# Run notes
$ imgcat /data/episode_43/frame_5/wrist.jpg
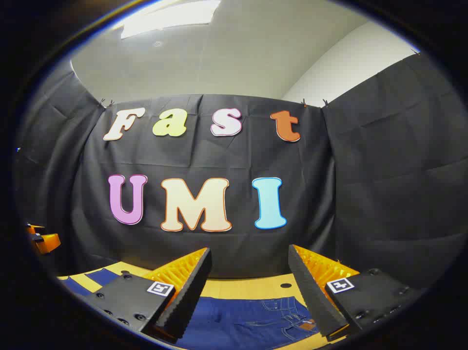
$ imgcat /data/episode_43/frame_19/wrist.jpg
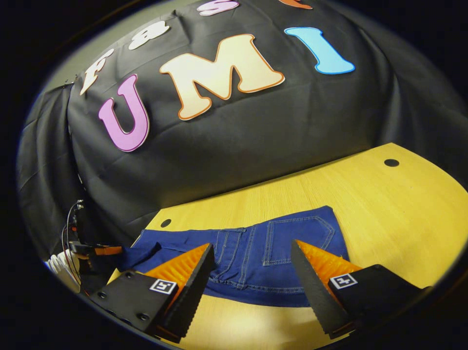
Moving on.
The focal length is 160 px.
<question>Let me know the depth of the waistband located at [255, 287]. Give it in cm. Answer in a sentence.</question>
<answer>Seen from the camera, the waistband located at [255, 287] lies at a depth of 17.7cm.</answer>
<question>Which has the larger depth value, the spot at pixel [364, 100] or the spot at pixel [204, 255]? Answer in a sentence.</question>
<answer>Checking the spot at pixel [364, 100] against the spot at pixel [204, 255], the farther from the camera turns out to be the spot at pixel [364, 100].</answer>
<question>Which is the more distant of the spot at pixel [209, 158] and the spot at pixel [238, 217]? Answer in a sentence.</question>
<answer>Between the spot at pixel [238, 217] and the spot at pixel [209, 158], the one that lies farther from the camera is the spot at pixel [209, 158].</answer>
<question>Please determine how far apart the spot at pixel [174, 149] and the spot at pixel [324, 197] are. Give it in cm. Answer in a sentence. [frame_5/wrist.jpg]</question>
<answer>The 3D distance between the spot at pixel [174, 149] and the spot at pixel [324, 197] comes to 99.3cm.</answer>
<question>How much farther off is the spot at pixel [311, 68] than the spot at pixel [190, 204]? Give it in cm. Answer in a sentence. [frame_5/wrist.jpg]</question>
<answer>The spot at pixel [311, 68] sits deeper in the scene than the spot at pixel [190, 204], by 72.6cm.</answer>
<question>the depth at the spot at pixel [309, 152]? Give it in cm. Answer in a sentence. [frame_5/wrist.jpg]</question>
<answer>The spot at pixel [309, 152] has a depth from the camera of 96.4cm.</answer>
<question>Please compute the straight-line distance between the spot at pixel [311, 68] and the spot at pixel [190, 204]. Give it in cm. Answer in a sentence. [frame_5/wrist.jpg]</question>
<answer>The direct distance between the spot at pixel [311, 68] and the spot at pixel [190, 204] works out to 240.3cm.</answer>
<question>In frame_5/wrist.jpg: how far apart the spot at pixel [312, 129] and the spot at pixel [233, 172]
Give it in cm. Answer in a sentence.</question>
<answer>The distance separating the spot at pixel [312, 129] and the spot at pixel [233, 172] is roughly 73.6cm.</answer>
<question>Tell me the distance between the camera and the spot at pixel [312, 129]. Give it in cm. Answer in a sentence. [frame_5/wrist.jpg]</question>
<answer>Measured from the camera, the spot at pixel [312, 129] is 104.3cm away.</answer>
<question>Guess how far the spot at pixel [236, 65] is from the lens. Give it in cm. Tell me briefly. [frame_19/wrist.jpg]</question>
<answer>The spot at pixel [236, 65] is at a depth of 38.1cm.</answer>
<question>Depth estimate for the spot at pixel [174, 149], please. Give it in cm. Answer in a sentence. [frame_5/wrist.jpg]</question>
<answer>Relative to the camera, the spot at pixel [174, 149] sits at a depth of 86.4cm.</answer>
